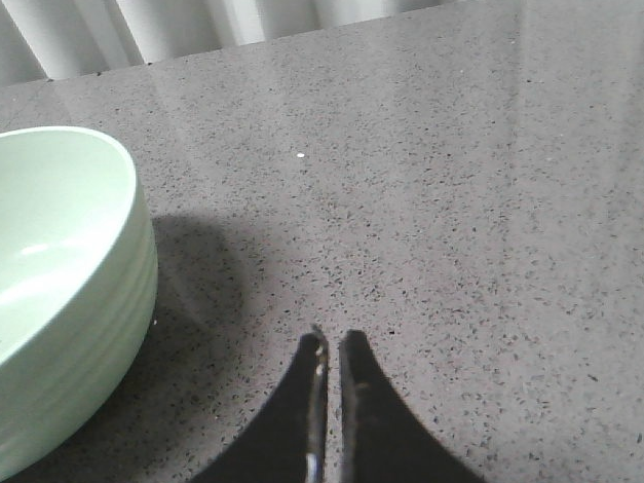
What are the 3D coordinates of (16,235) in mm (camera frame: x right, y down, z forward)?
(-185, -4, 310)

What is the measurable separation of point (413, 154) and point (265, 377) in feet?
0.632

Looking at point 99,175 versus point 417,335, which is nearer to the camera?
point 417,335

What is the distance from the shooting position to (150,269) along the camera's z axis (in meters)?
0.229

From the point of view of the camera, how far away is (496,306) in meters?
0.251

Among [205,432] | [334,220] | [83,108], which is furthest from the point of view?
[83,108]

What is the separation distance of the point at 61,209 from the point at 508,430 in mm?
269

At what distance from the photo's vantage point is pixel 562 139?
33.6cm

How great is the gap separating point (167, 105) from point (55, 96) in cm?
17.6

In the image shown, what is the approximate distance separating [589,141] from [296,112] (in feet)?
0.757

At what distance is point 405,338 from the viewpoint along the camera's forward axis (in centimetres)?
24.9

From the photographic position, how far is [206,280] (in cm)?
30.8

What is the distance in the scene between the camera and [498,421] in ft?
0.691

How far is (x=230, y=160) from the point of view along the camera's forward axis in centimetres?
40.3

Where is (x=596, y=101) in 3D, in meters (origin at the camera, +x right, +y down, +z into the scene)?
(0.196, -0.100, 0.360)

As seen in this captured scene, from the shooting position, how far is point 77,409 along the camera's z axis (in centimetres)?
20.0

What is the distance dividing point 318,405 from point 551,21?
0.496 m

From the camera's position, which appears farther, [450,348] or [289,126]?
[289,126]

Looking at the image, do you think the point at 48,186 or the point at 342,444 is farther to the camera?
the point at 48,186

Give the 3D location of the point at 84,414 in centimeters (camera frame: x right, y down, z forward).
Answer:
(-9.7, 7.0, 20.9)

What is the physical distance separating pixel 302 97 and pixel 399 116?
10.4 cm

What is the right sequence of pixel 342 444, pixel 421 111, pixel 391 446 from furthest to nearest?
pixel 421 111, pixel 342 444, pixel 391 446

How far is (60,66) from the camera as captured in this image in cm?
62.3
